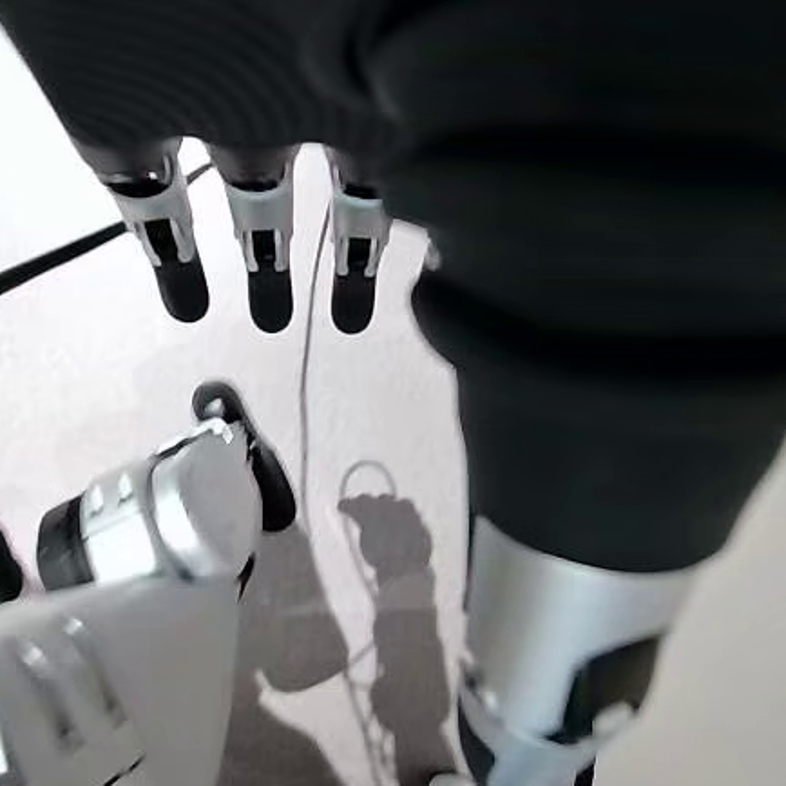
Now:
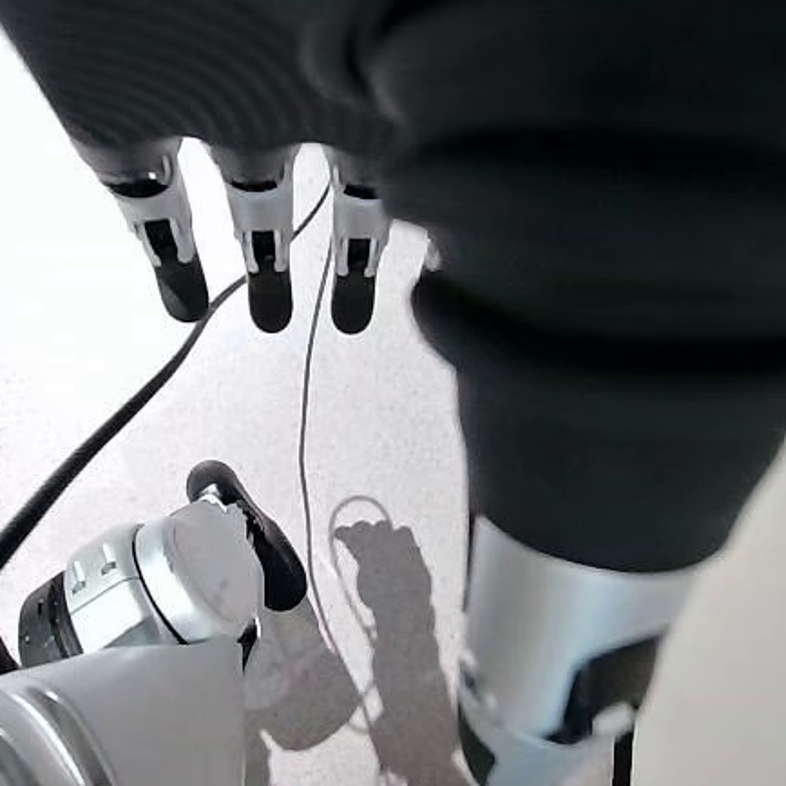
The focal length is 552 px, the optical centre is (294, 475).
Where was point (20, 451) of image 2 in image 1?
[30, 362]
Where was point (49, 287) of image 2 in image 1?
[61, 194]
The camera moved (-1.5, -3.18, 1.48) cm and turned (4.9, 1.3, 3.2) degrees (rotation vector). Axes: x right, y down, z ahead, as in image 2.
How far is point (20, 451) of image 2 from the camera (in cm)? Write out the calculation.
Match in image 1: (30, 362)
Lens distortion: small
Corrected for the turn = (30, 362) rotated by (-4.9, -1.3, -3.2) degrees = (13, 425)
Shift in y = 425 − 451 = -26 px
Pixels from centre = 425 − 475 = -50 px
Depth = (focal length × move down − pixels from centre × move ahead) ÷ shift = (552 × (-3.18) − (-50) × 1.48) ÷ (-26) = (-1755.36 − (-74)) ÷ (-26) = -1681.36 ÷ (-26) = 64.7 cm
